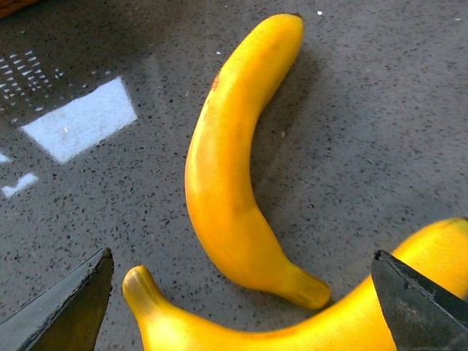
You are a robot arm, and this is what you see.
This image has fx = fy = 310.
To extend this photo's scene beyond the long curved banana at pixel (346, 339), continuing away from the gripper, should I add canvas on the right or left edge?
Right
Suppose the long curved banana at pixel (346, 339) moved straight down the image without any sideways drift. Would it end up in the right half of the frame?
Yes
